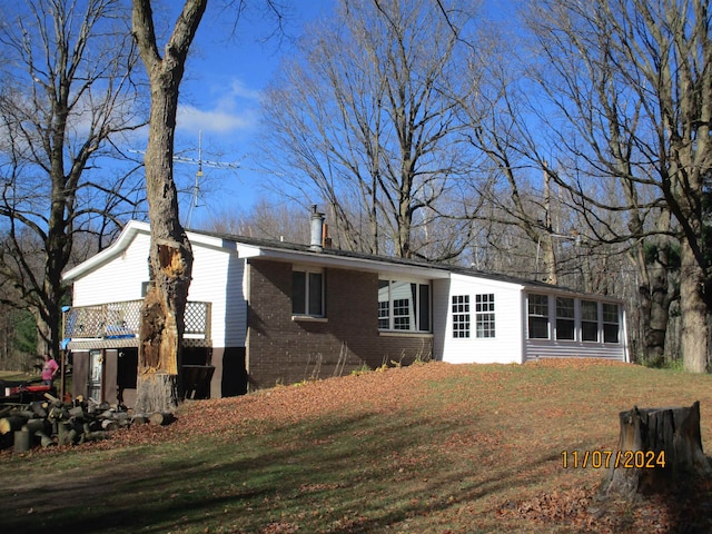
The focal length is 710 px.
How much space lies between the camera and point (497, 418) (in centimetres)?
1178

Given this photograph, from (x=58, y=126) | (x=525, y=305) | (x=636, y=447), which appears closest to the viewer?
(x=636, y=447)

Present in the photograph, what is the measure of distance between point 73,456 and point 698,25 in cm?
1715

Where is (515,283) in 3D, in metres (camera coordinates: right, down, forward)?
(4.86, 0.49, 21.48)

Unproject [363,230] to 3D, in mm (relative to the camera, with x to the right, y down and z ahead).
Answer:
(461, -2304, 44938)

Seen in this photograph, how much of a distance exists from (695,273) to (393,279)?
8.44 m

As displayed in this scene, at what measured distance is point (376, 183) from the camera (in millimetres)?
35594

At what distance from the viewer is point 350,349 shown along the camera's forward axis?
19453 mm

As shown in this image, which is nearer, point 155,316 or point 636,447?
point 636,447

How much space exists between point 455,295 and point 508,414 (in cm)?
1018

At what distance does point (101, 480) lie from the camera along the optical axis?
30.4 feet

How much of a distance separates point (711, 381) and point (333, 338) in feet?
30.2

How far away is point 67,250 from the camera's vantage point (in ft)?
90.7

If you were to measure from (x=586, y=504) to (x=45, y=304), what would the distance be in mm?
24414

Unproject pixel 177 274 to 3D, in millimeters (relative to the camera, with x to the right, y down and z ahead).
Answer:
(-3703, 150, 14625)

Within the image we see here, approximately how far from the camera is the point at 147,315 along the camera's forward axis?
577 inches

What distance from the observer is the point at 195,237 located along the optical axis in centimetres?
1803

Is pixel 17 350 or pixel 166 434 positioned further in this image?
pixel 17 350

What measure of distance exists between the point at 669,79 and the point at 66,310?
1709cm

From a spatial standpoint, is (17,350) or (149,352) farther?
(17,350)

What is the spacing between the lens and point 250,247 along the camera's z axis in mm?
16625

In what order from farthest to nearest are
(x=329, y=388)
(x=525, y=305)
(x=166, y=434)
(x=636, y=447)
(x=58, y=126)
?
1. (x=58, y=126)
2. (x=525, y=305)
3. (x=329, y=388)
4. (x=166, y=434)
5. (x=636, y=447)

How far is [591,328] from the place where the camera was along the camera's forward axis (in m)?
24.2
